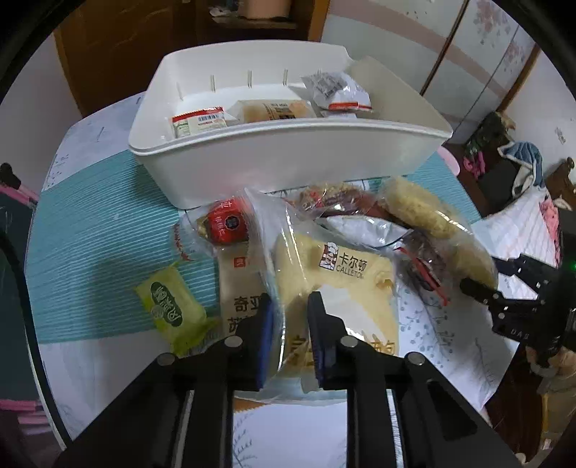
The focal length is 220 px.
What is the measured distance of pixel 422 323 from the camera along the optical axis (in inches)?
6.74

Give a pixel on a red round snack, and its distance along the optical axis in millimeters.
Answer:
[228,223], 155 millimeters

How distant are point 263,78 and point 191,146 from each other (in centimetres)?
26.1

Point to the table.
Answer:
(89, 215)

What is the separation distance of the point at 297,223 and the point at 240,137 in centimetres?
6.7

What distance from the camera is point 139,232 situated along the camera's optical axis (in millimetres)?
175

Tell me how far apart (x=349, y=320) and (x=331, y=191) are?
0.107 meters

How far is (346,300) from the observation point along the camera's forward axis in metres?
0.127

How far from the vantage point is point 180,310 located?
5.50 inches

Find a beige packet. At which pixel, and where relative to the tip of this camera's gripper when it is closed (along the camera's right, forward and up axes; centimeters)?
(239,288), offset (-3.4, 2.4, 0.3)

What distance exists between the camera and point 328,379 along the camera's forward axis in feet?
0.211

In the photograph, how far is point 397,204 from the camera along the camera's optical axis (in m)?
0.185

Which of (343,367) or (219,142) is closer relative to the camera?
(343,367)

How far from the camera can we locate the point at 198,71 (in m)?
0.232

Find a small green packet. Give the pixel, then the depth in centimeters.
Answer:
(172, 306), 14.0 centimeters

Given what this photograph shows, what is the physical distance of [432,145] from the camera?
0.607 feet

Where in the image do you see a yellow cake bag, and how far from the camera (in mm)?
[334,273], 134 mm

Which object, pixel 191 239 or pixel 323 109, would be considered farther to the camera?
pixel 323 109

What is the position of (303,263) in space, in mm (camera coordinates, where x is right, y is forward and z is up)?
(10, 131, -11)

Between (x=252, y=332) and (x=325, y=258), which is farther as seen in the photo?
(x=325, y=258)

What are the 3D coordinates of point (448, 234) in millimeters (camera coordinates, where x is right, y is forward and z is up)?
(168, 184, 10)

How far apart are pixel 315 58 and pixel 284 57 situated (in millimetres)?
54
